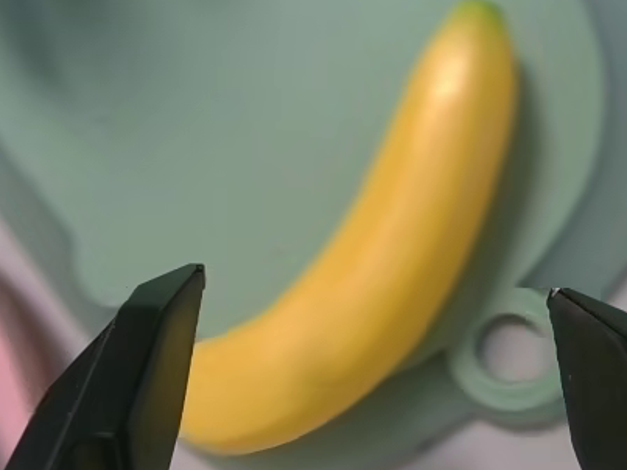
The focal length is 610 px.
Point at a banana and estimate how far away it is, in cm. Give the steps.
Position in the image: (269, 380)
Edge pixels: (224, 453), (514, 74)
Apparent span = √((514 − 224)² + (453 − 74)²) = 477 px
True span ≈ 12.5 cm
Depth = focal length × true span ÷ apparent span = 610 × 12.5 ÷ 477 = 16.0 cm
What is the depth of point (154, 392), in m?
0.091
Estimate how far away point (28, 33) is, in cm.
23.0
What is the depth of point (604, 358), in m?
0.100
